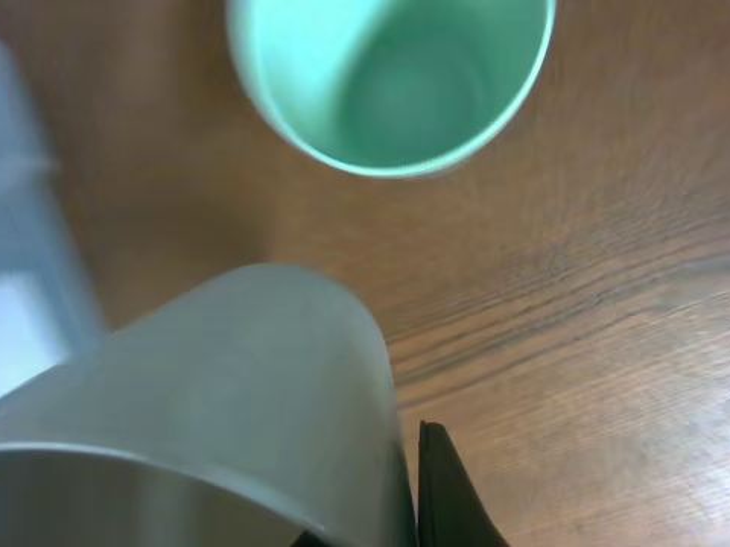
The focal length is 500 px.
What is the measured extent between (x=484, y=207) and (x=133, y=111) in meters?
0.156

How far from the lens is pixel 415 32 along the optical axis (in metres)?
0.192

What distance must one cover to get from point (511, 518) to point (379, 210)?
141mm

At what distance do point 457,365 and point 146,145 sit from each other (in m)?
0.163

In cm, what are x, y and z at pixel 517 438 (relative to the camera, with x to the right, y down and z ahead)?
(6.3, 6.8, 20.1)

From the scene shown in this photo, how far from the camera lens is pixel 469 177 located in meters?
0.195

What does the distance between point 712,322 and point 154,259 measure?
23.2cm

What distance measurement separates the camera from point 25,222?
0.230 metres

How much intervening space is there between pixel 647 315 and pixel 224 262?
6.90 inches

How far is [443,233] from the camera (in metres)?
0.199

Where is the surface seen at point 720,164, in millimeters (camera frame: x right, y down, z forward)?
(135, -41, 178)

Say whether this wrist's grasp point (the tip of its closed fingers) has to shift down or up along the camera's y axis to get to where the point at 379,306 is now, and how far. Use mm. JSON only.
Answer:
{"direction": "up", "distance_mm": 21}

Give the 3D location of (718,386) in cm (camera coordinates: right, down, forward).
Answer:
(13.9, 4.5, 18.5)

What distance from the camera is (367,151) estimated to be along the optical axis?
7.87 inches

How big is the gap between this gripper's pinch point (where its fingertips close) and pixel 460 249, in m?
0.118

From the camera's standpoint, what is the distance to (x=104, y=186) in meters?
0.223

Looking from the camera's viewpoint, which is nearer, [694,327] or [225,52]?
[694,327]

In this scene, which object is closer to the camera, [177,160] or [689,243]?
[689,243]

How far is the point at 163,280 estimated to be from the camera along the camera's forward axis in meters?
0.222

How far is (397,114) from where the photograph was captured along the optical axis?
0.646ft

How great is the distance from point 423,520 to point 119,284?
203mm

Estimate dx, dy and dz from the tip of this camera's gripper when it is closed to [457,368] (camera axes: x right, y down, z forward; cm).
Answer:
(3.3, 0.5, 10.8)

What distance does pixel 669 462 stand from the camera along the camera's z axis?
0.627 ft

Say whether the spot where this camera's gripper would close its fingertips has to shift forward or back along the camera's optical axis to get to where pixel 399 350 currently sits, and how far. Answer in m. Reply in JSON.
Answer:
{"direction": "forward", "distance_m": 0.112}
